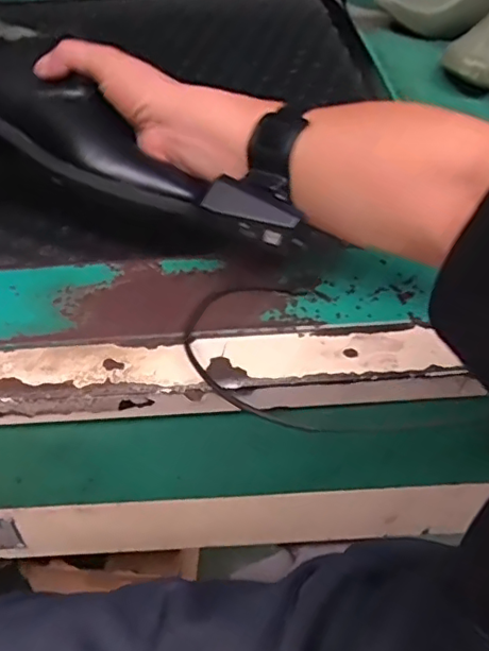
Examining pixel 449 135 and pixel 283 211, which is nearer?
pixel 449 135

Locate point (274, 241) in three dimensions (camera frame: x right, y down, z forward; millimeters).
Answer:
(18, -55, 435)

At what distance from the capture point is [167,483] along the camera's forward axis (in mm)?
507

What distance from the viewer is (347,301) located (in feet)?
1.615

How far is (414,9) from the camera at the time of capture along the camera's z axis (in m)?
1.042

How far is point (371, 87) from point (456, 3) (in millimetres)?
260

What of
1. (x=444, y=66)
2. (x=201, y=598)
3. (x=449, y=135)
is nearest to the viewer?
(x=449, y=135)

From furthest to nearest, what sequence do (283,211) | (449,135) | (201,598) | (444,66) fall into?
(444,66), (201,598), (283,211), (449,135)

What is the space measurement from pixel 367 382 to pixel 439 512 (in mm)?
225

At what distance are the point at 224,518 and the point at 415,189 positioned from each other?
332 mm

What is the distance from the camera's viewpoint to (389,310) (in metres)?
0.486

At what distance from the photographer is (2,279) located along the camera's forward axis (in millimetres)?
493

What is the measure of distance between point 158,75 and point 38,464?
317mm

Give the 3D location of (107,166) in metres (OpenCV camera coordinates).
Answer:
(-0.109, -0.121, 0.482)

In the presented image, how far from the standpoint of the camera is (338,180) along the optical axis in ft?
1.381

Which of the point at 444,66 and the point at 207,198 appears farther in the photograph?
the point at 444,66

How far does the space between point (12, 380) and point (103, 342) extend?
0.241 ft

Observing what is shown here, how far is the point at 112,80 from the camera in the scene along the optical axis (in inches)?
18.80

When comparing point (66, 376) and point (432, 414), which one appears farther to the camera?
point (432, 414)

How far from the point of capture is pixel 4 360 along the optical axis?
43.8cm

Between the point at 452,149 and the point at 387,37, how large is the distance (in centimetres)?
72.9

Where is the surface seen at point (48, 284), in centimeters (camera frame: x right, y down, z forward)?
(-16.2, -3.1, 48.9)

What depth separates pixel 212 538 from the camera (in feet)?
1.902
